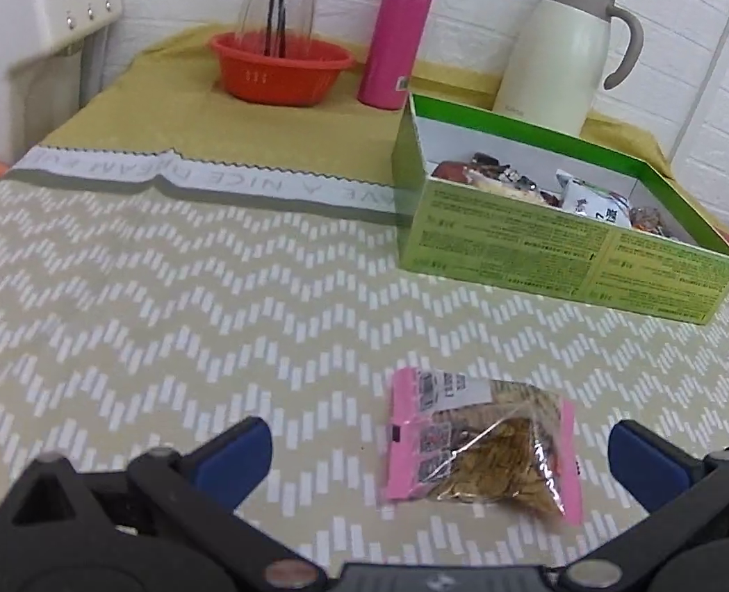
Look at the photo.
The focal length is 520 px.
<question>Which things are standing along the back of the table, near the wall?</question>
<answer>A red basin, a pink bottle and a cream jug.</answer>
<question>Along the viewing direction, how far away is the pink flask seen at (395, 37), in cm? Digits only.</question>
<answer>60.0</answer>
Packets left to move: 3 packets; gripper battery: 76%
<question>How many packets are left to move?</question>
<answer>3 packets</answer>
<question>Estimate, in the real 3D scene, the distance from the orange basket seen at (283, 69) to the cream jug seen at (571, 51). [cm] Digits only.</question>
<answer>36.9</answer>
<question>Is the distance from the camera to the green box seen at (568, 246) greater than the distance to the cream jug seen at (571, 51)?</question>
<answer>no</answer>
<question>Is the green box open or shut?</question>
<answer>Open.</answer>
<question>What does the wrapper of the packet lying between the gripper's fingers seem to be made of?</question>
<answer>It seems to be made of thin, shiny plastic.</answer>
<question>Give the 3D distance separating point (327, 117) and point (596, 566). [cm] Digits only.</question>
<answer>56.9</answer>
